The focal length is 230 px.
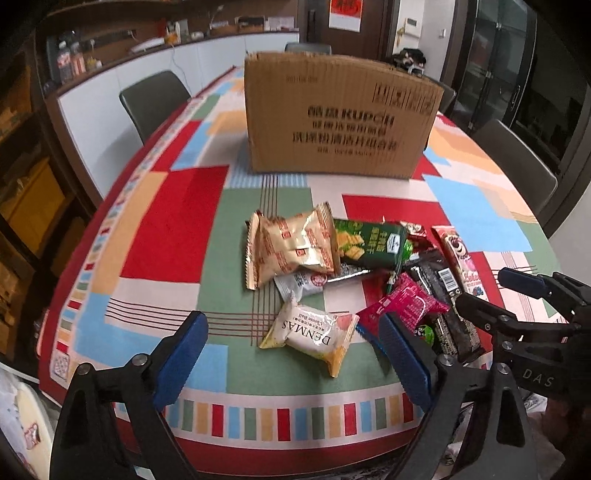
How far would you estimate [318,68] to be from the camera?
170mm

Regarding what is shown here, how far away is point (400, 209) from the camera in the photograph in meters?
0.260

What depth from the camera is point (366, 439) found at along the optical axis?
120 millimetres

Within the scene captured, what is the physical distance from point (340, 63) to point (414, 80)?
0.086 metres

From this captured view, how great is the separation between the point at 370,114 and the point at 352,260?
168 millimetres

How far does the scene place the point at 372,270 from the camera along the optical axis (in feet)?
0.615

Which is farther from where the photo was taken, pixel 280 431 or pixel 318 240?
pixel 318 240

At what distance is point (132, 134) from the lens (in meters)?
0.829

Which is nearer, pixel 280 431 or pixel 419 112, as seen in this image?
pixel 280 431

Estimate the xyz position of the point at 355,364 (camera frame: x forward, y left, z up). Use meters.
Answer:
(0.157, -0.049, -0.088)

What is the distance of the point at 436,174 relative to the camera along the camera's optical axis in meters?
0.319

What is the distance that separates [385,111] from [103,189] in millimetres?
1085

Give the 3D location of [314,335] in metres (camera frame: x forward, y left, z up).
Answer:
(0.145, -0.015, -0.056)

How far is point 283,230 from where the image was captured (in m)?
0.179

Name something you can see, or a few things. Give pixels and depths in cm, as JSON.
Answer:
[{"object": "gold packet", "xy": [292, 247], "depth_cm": 17.3}, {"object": "green packet", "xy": [369, 244], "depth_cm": 19.0}]

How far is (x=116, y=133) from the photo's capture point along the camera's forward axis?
0.716 meters

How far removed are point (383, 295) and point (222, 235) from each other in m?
0.168

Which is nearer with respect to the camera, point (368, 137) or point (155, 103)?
point (368, 137)
